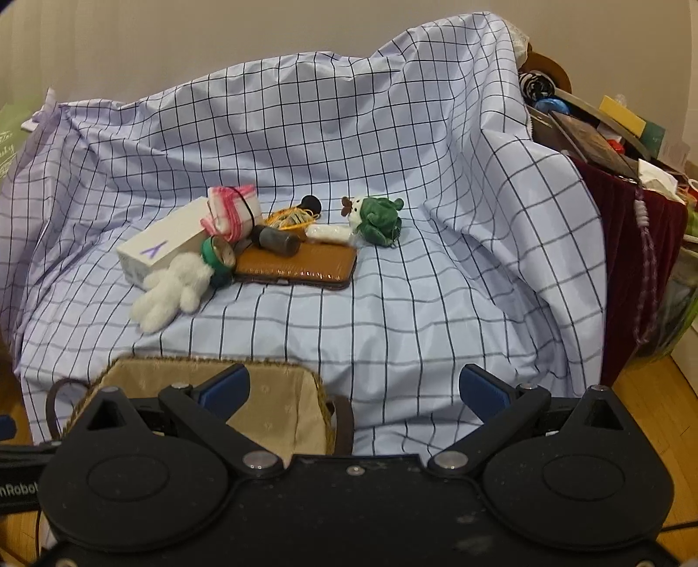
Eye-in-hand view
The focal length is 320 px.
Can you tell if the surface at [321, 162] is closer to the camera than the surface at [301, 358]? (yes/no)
no
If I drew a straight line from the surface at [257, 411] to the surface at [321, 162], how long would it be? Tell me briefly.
I'd say 451 mm.
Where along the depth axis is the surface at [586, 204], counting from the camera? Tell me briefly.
Approximately 256 mm.
